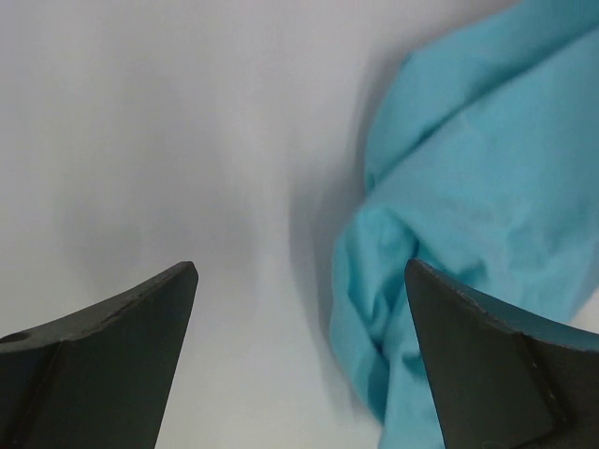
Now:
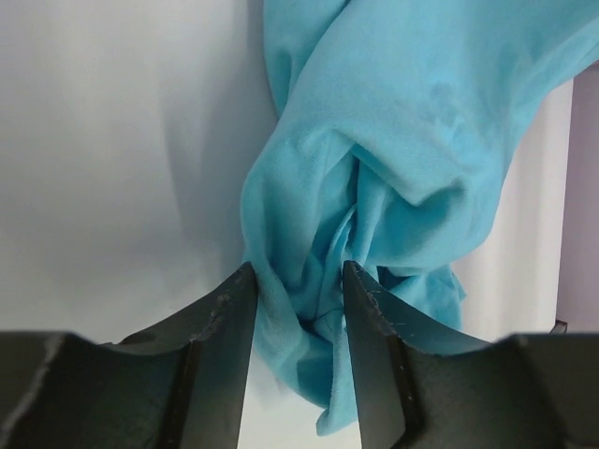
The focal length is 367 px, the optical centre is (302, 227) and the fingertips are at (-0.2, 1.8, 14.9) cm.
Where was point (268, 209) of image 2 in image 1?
[349, 258]
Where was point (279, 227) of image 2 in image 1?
[357, 271]
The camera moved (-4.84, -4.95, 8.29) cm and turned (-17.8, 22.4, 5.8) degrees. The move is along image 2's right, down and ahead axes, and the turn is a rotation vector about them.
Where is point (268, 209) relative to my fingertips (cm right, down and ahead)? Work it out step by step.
Match in image 1: (349, 258)
Lens distortion: small
With the camera's turn undone = (349, 258) rotated by (17.8, -22.4, -5.8) degrees = (198, 143)
Shift in x = 198 − 268 = -70 px
Pixels from centre = 198 − 302 = -104 px
Depth = (focal length × move right − pixels from centre × move ahead) ÷ shift = (367 × (-4.84) − (-104) × 8.29) ÷ (-70) = (-1776.28 − (-862.16)) ÷ (-70) = -914.12 ÷ (-70) = 13.1 cm
Right of the camera = (x − centre x) × depth ÷ focal length = (268 − 302) × 13.1 ÷ 367 = -1.2 cm
Down from the camera = (y − centre y) × depth ÷ focal length = (209 − 227) × 13.1 ÷ 367 = -0.6 cm
Offset = (right, down, depth) − fingertips = (-1.2, -0.6, 13.1) − (-0.2, 1.8, 14.9) = (-1.0, -2.4, -1.8) cm
Would the fingertips close on that exact spot? no
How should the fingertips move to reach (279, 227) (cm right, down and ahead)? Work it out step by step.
Match in image 1: (357, 271)
Lens distortion: small
With the camera's turn undone = (357, 271) rotated by (17.8, -22.4, -5.8) degrees = (208, 156)
Shift in x = 208 − 279 = -71 px
Pixels from centre = 208 − 302 = -94 px
Depth = (focal length × move right − pixels from centre × move ahead) ÷ shift = (367 × (-4.84) − (-94) × 8.29) ÷ (-71) = (-1776.28 − (-779.26)) ÷ (-71) = -997.02 ÷ (-71) = 14.0 cm
Right of the camera = (x − centre x) × depth ÷ focal length = (279 − 302) × 14.0 ÷ 367 = -0.9 cm
Down from the camera = (y − centre y) × depth ÷ focal length = (227 − 227) × 14.0 ÷ 367 = 0.0 cm
Offset = (right, down, depth) − fingertips = (-0.9, 0.0, 14.0) − (-0.2, 1.8, 14.9) = (-0.7, -1.8, -0.9) cm
Would the fingertips close on that exact spot? maybe
